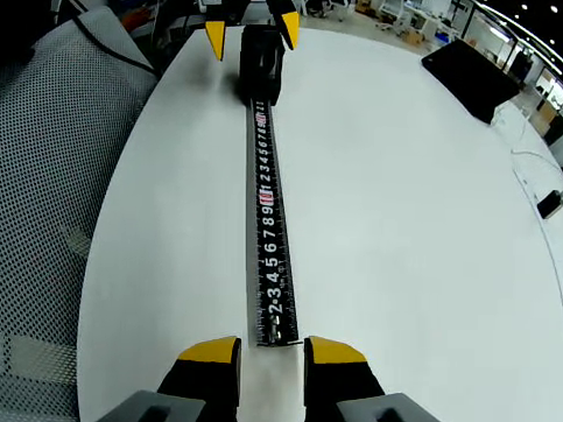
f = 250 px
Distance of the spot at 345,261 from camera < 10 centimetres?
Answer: No
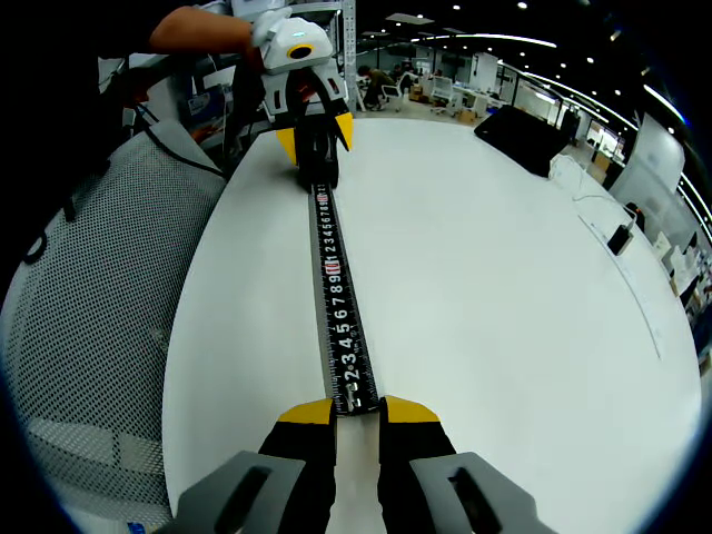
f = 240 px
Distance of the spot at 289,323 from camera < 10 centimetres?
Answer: No
